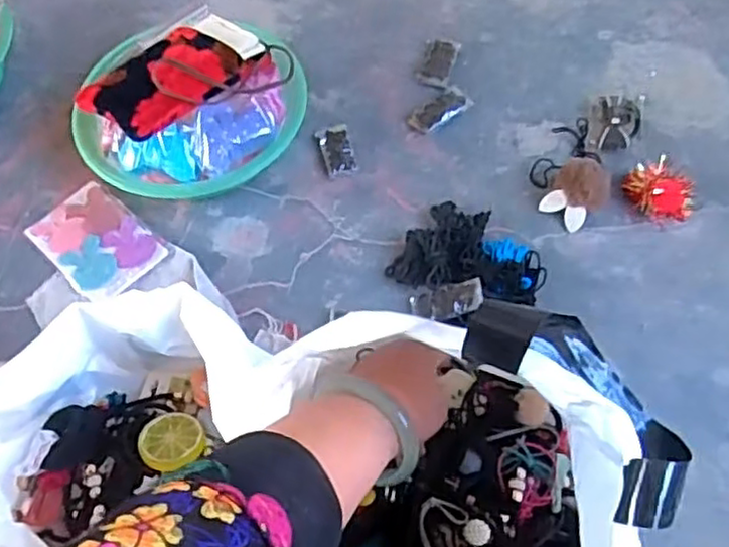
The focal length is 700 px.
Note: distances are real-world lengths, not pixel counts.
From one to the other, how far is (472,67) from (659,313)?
35.6 centimetres

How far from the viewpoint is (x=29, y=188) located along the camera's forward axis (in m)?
0.760

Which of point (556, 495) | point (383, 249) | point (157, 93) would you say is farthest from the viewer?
point (383, 249)

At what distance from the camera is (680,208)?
717mm

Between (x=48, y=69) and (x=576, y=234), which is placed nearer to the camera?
(x=576, y=234)

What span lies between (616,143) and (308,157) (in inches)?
12.95

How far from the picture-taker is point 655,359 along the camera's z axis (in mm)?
652

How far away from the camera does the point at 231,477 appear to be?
0.311 m

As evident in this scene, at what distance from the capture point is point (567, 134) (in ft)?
2.562

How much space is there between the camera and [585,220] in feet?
2.330

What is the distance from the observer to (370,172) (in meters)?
0.756

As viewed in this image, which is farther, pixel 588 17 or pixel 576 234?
pixel 588 17

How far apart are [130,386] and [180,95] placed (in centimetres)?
26.8

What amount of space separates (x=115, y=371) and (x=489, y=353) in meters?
0.363

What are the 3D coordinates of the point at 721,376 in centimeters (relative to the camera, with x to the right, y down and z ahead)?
(31.8, 9.2, 63.8)

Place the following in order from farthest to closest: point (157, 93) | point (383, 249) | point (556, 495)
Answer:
point (383, 249) > point (157, 93) > point (556, 495)

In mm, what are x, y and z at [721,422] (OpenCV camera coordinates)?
(308, 129, 618)

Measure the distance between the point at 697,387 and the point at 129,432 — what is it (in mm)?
492

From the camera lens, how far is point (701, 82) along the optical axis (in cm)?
82.2

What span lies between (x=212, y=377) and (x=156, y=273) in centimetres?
22.6

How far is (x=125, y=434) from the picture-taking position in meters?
0.537

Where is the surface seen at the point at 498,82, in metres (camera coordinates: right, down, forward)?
(0.155, -0.222, 0.826)

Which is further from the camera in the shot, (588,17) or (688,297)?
(588,17)
